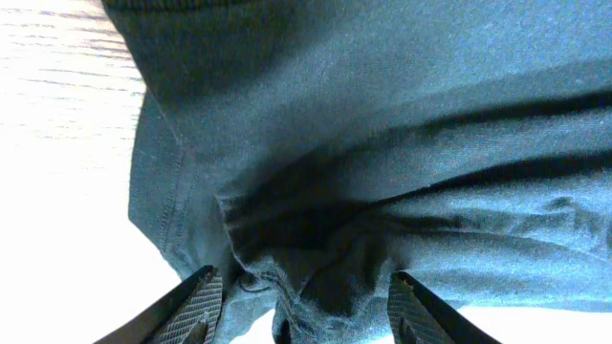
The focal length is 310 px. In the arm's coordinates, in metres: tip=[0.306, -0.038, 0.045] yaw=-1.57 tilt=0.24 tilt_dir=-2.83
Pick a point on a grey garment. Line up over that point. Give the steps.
Grey garment: pixel (375, 138)
Spot straight below the gripper: (298, 196)
Error right in the image ≈ 0.029 m
Error up in the image ≈ 0.024 m
Image right, in the arm's axes = (cos(yaw), sin(yaw)) = (cos(-1.57), sin(-1.57)) = (0.001, -1.000)
Image up, in the arm's axes = (-sin(yaw), cos(yaw)) = (1.000, 0.001)
Move = error right * image right + error up * image up = 0.029 * (0.001, -1.000) + 0.024 * (1.000, 0.001) = (0.024, -0.029) m
Goal = tip + move = (0.306, -0.038) + (0.024, -0.029) = (0.330, -0.067) m
Distance to move = sqrt(0.024^2 + (-0.029)^2) = 0.038 m
Lined up to begin with (within 0.02 m)? 0.038 >= 0.02, so no
